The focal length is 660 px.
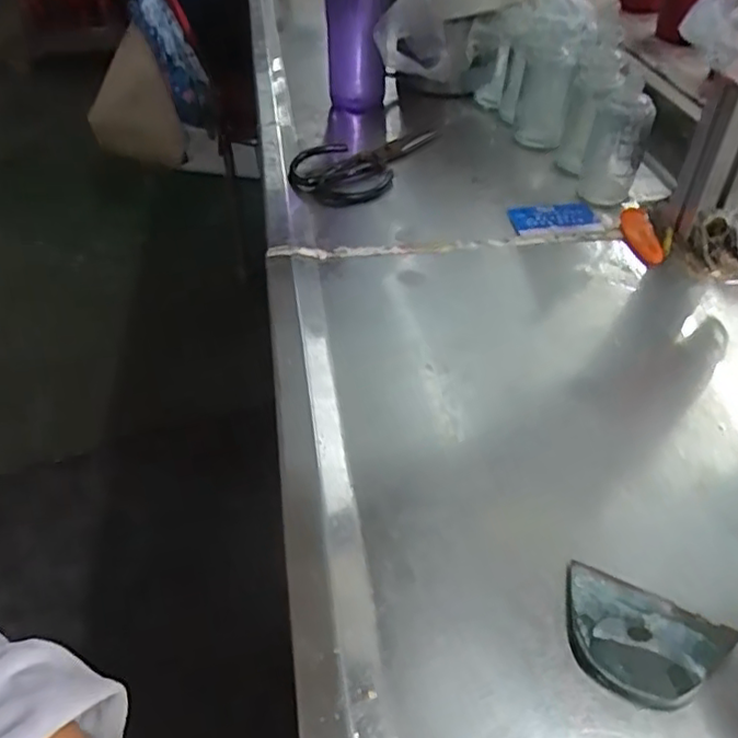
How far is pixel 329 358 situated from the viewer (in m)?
0.495

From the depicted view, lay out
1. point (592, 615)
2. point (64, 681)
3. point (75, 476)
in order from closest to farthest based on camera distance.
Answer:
point (64, 681) → point (592, 615) → point (75, 476)

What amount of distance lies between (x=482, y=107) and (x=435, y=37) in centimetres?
14.6

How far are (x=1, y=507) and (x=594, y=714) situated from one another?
114.0 centimetres

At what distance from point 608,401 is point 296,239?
0.324m

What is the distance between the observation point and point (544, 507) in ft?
2.085

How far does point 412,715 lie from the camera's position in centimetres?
31.4

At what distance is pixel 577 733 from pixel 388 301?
343mm

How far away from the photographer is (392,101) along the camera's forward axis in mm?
868

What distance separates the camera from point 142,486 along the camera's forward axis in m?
1.131

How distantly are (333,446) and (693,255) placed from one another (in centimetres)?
39.2

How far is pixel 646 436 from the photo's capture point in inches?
24.54

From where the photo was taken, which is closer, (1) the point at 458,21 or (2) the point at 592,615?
(2) the point at 592,615

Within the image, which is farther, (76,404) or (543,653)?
(76,404)

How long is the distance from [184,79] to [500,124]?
796mm

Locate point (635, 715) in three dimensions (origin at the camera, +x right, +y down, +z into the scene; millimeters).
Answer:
(125, 163, 314)

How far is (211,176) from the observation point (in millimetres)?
2072

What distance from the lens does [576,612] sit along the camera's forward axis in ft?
1.131

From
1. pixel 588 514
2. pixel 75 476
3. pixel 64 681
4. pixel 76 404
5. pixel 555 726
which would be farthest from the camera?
pixel 76 404

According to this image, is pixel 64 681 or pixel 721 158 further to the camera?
pixel 721 158

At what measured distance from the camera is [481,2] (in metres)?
0.812

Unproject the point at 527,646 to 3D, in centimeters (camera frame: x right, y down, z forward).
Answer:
(8.0, 14.1, 33.9)

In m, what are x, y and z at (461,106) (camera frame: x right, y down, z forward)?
(0.122, -0.348, 0.888)
